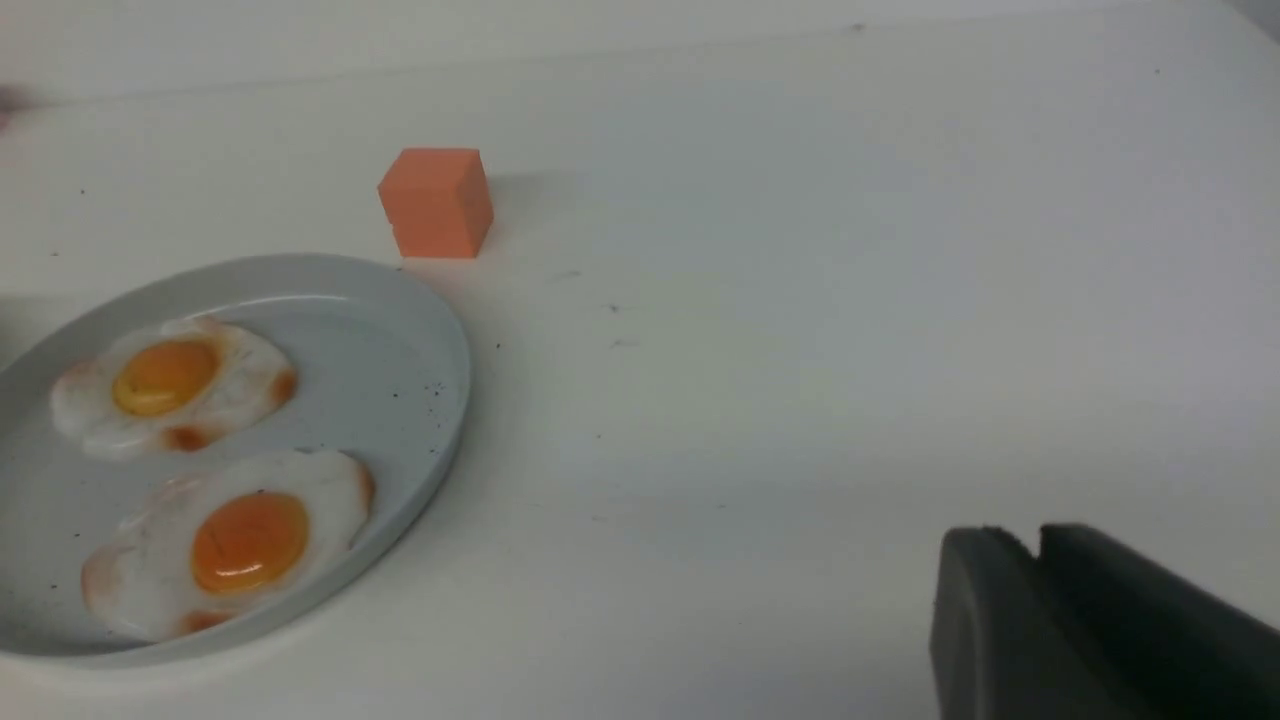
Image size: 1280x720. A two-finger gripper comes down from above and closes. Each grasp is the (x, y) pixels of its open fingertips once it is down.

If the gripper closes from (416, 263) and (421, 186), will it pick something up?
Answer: Yes

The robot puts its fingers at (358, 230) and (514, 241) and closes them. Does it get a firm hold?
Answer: Yes

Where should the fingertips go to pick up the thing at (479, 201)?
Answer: [[376, 242], [508, 202]]

